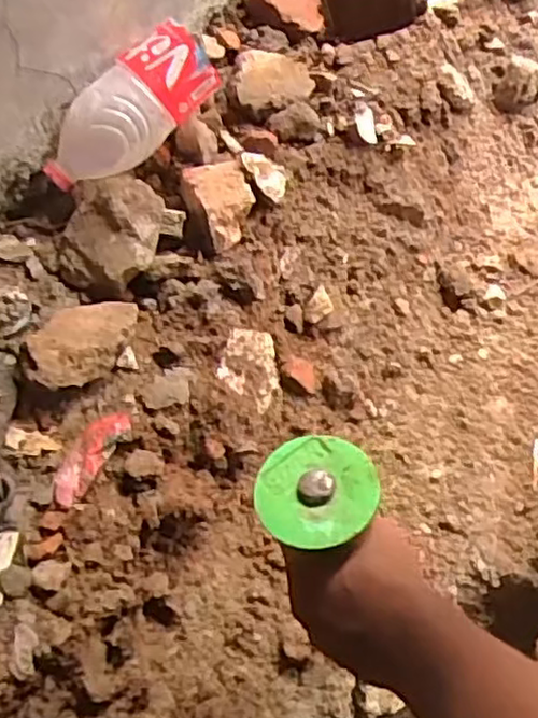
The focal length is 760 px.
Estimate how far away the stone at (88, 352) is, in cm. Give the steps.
Opposite edges: (24, 343), (129, 343)
Physical size ~ 8.9 cm
Size in the image = 129 - 24 = 105 px
Distance = focal length * physical size / size in the image = 760 * 8.9 / 105 = 64.4 cm
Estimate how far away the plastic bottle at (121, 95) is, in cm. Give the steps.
Opposite edges: (52, 181), (202, 47)
Physical size ~ 20.2 cm
Size in the image = sqrt((202 - 52)**2 + (181 - 47)**2) = 201 px
Distance = focal length * physical size / size in the image = 760 * 20.2 / 201 = 76.4 cm
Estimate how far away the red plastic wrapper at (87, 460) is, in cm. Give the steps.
Opposite edges: (125, 412), (58, 507)
Physical size ~ 9.2 cm
Size in the image = sqrt((125 - 58)**2 + (507 - 412)**2) = 116 px
Distance = focal length * physical size / size in the image = 760 * 9.2 / 116 = 60.3 cm
